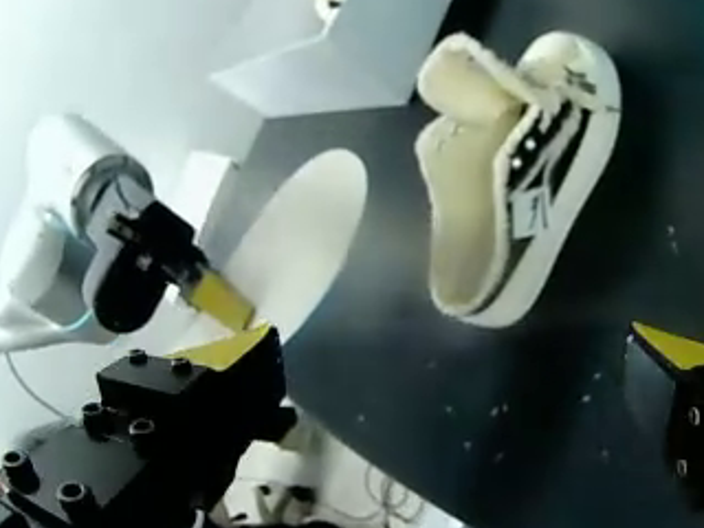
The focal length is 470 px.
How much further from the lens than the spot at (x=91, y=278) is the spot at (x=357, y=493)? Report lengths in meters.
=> ~1.09 meters
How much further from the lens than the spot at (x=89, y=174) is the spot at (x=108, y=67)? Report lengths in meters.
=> ~0.98 meters
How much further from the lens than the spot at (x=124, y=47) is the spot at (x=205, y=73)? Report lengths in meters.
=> ~0.20 meters
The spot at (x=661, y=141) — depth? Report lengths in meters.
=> ~0.29 meters
